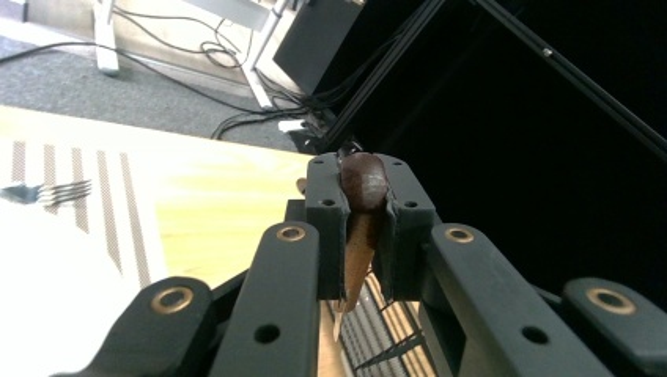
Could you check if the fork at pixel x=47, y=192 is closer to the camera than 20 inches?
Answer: yes
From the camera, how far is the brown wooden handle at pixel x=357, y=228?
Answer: 3.8 inches
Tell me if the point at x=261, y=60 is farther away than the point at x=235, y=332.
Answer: yes
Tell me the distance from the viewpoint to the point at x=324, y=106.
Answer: 80.5 inches
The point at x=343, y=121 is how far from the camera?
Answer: 71.7 inches
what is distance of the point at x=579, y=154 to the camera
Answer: 43.4 inches
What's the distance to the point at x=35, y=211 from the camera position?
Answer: 10.8 inches
